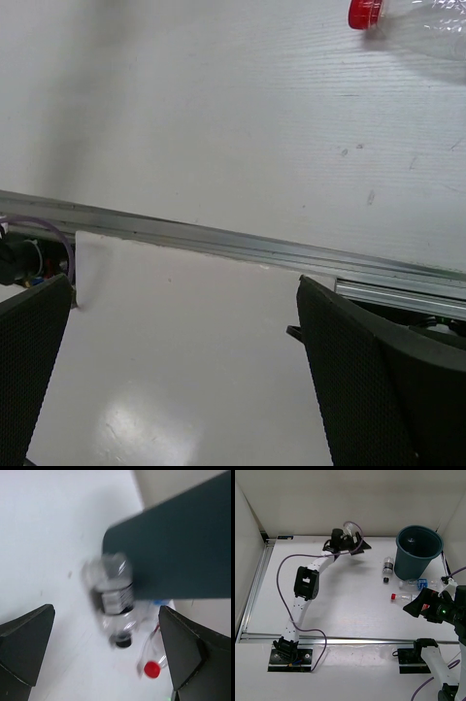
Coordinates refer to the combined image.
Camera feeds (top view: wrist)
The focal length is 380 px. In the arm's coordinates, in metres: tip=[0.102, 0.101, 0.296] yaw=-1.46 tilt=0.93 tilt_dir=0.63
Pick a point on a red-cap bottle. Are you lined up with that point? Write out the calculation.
Red-cap bottle: pixel (437, 23)
Spot straight below the gripper: (349, 229)
Error right in the picture ≈ 0.069 m
Error up in the picture ≈ 0.166 m
Picture right, in the arm's axes = (cos(yaw), sin(yaw)) = (cos(-1.46), sin(-1.46)) = (0.111, -0.994)
Picture up, in the arm's axes = (-sin(yaw), cos(yaw)) = (0.994, 0.111)
Move = error right × picture right + error up × picture up = 0.069 × (0.111, -0.994) + 0.166 × (0.994, 0.111) = (0.173, -0.050) m
Goal = tip + move = (0.102, 0.101) + (0.173, -0.050) = (0.275, 0.051) m
Distance to move = √(0.173² + (-0.050)²) = 0.180 m
Lined up (within 0.02 m)? 0.180 ≥ 0.02, so no
